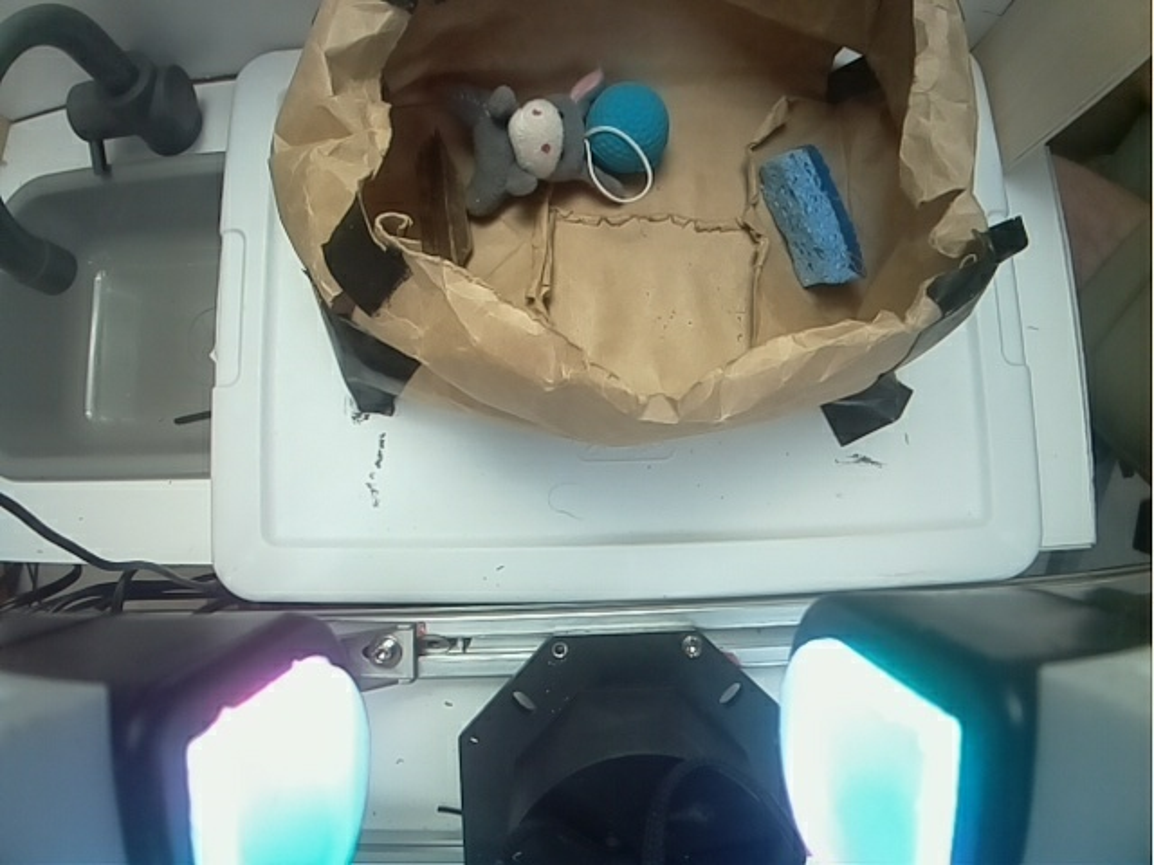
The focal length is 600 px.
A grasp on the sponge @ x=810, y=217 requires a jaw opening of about 30 mm.
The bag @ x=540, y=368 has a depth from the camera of 168 mm.
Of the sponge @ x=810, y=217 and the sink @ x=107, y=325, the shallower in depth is the sponge.
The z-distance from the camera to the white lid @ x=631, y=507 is 289 mm.
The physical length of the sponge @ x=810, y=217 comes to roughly 67 mm.
